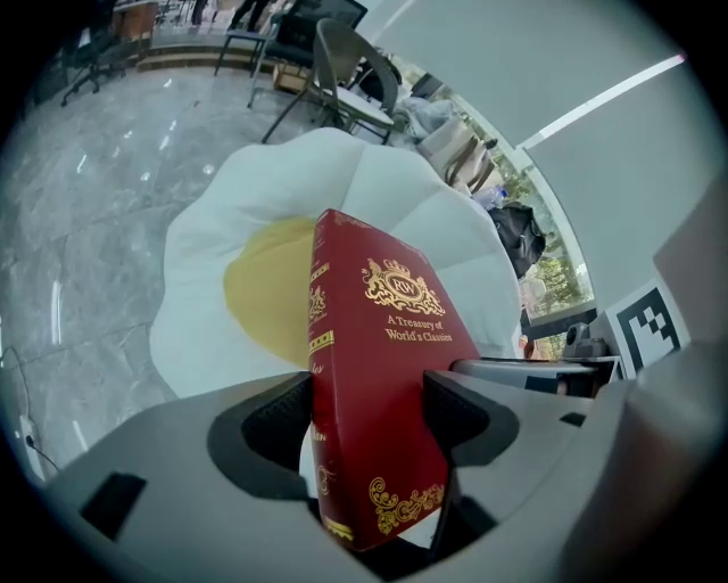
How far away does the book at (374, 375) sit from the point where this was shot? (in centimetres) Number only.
10.5
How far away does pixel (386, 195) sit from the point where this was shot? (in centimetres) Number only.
43.5
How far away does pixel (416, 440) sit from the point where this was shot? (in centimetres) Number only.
9.3
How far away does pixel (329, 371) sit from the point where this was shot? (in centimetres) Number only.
9.7
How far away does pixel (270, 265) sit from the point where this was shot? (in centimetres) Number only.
32.1
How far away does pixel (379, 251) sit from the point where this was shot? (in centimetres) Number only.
17.1
